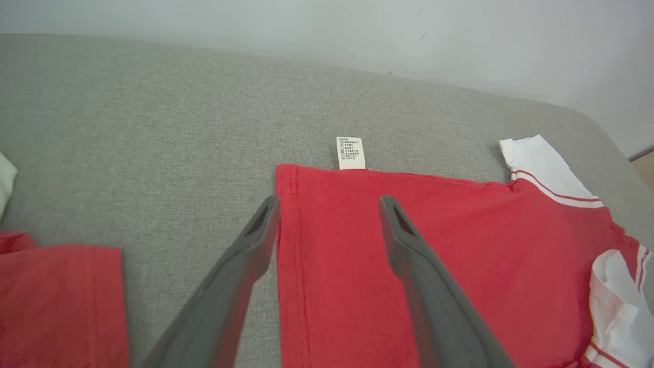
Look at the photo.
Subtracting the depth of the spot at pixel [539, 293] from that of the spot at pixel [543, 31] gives twenty-five centimetres.
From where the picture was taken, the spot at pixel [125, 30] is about forty centimetres away.
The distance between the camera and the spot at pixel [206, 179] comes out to twenty centimetres.
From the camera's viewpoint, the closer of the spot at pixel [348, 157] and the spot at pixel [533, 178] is the spot at pixel [348, 157].
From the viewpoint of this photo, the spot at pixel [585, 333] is twenty-one centimetres away.
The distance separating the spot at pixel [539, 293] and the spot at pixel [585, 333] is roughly six centimetres.
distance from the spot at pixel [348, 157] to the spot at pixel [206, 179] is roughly twelve centimetres
